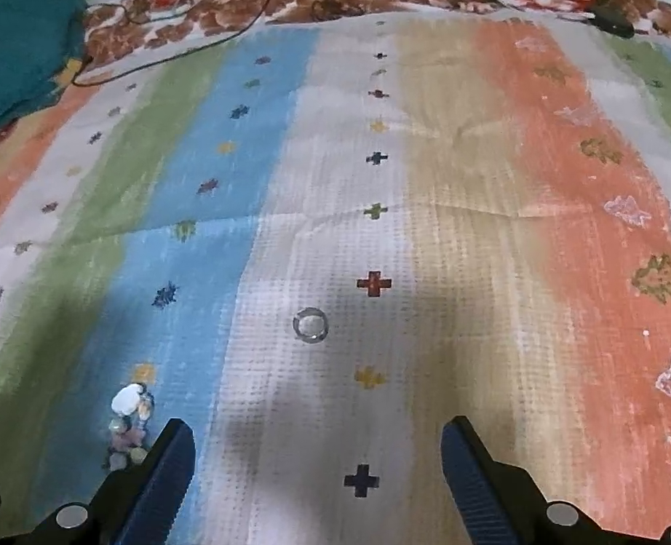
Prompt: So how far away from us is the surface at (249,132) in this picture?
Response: Close to 403 mm.

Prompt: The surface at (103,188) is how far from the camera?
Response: Estimated at 392 mm.

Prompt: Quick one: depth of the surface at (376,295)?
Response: Estimated at 260 mm.

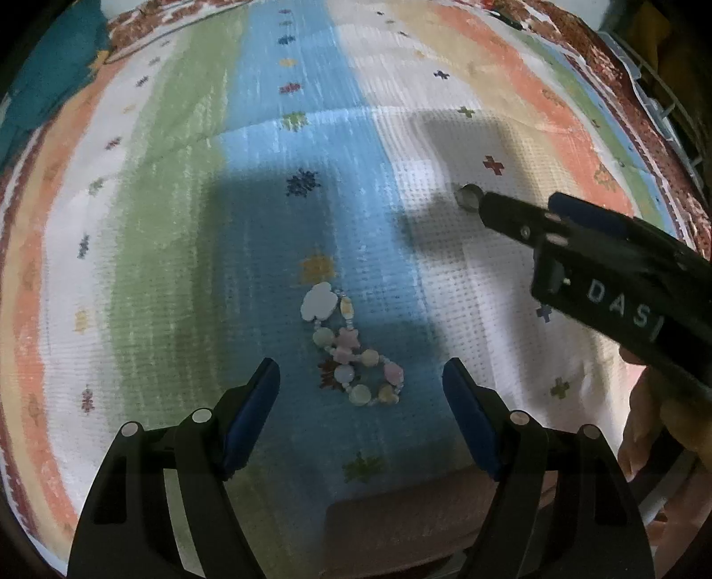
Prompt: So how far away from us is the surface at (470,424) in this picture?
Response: Close to 84 mm.

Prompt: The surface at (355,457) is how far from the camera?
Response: Estimated at 130 mm.

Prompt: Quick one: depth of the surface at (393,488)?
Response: Estimated at 127 mm.

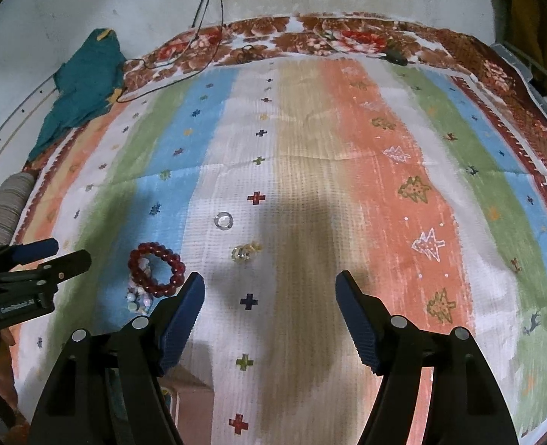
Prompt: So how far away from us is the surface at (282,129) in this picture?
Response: Close to 328 mm.

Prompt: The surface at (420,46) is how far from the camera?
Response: Estimated at 471 mm.

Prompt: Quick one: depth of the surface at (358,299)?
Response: Estimated at 90 mm.

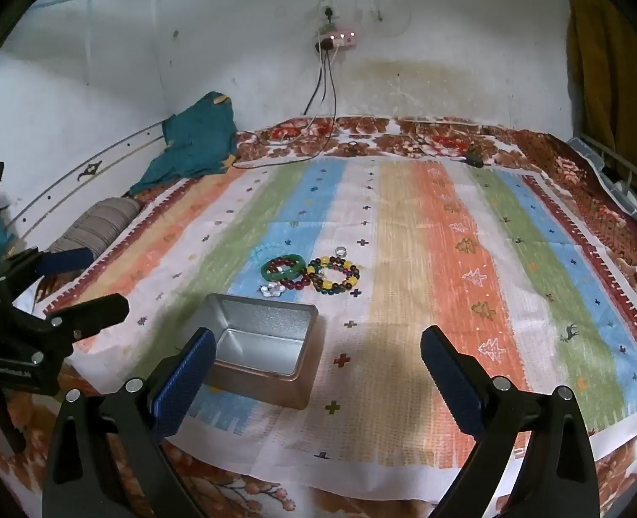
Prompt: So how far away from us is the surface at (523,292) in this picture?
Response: Close to 308 mm.

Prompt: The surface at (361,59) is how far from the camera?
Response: Estimated at 828 mm.

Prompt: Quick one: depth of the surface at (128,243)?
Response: Estimated at 576 mm.

